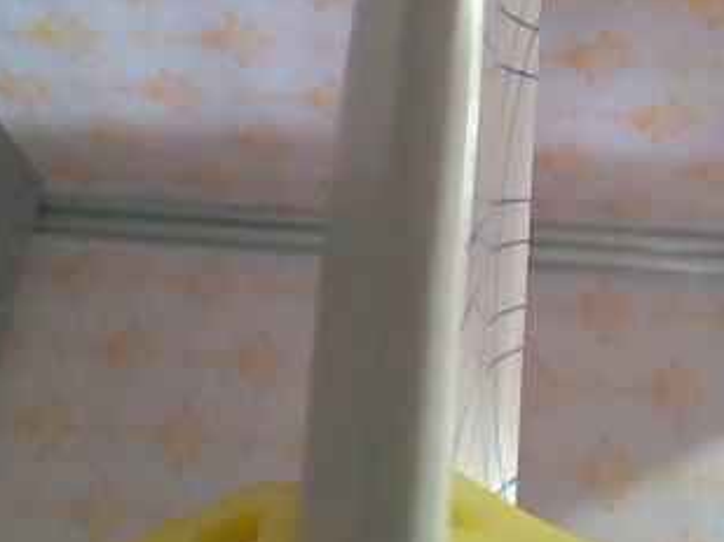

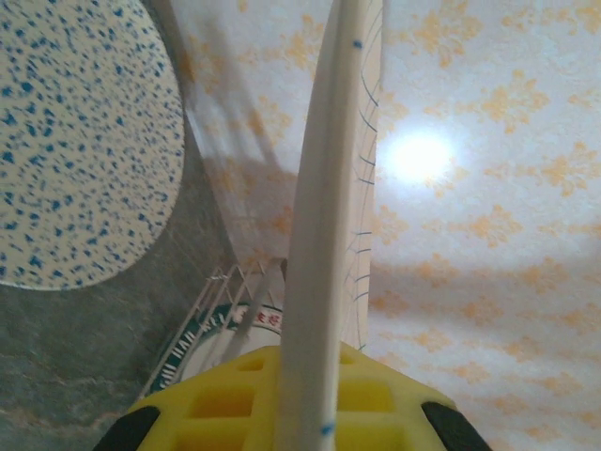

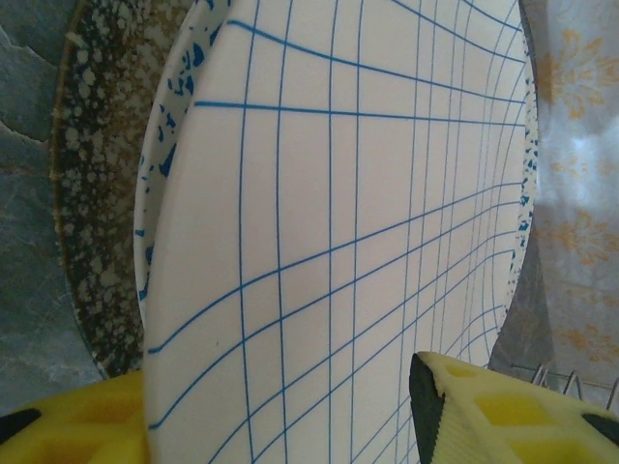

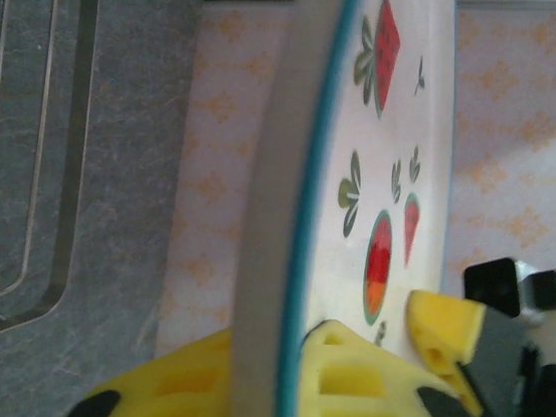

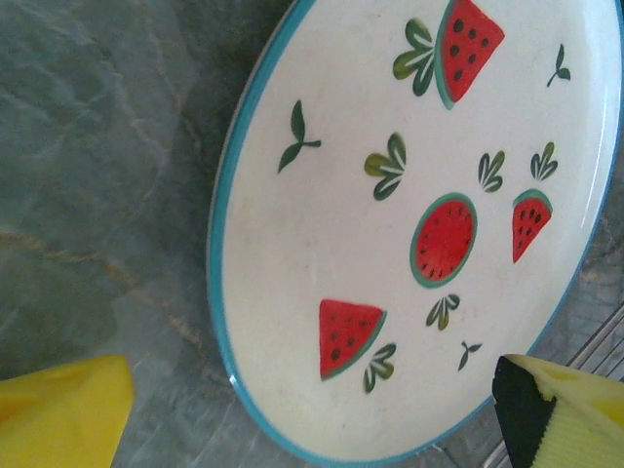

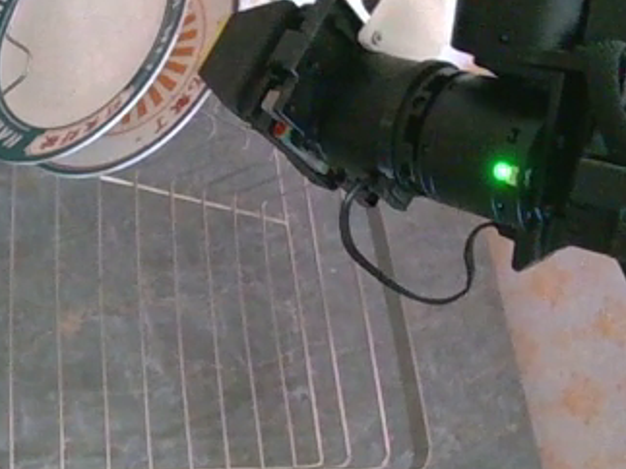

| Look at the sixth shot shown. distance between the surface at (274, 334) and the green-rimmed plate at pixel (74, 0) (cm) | 29.2 |
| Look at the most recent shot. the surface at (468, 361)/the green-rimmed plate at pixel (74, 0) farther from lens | surface at (468, 361) |
